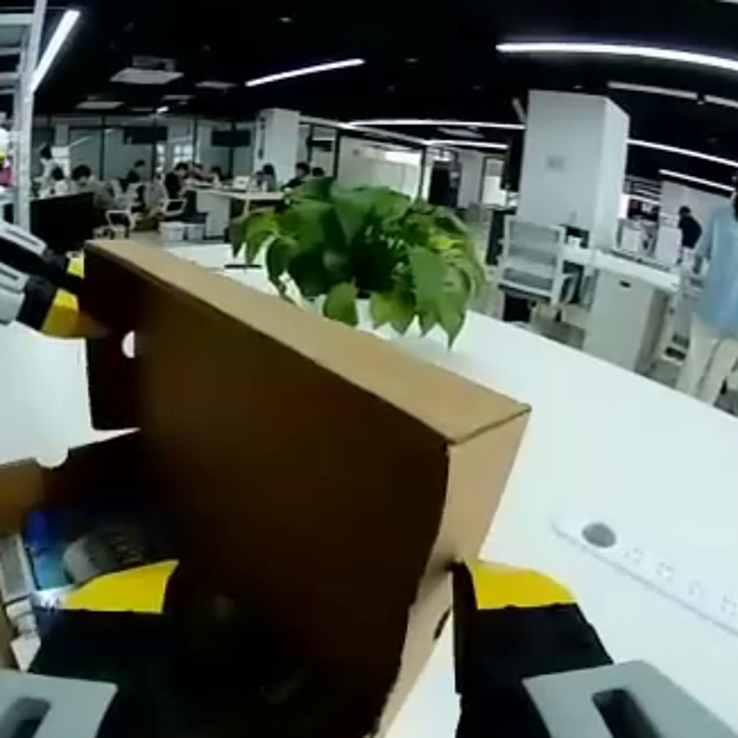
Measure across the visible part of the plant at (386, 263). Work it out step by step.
Real span ≈ 36.0 cm
Edge pixels: (250, 215), (474, 294)
Apparent span = √((474 - 250)² + (294 - 215)²) = 238 px
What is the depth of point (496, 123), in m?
5.174
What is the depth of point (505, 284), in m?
3.161
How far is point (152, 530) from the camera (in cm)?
34.2
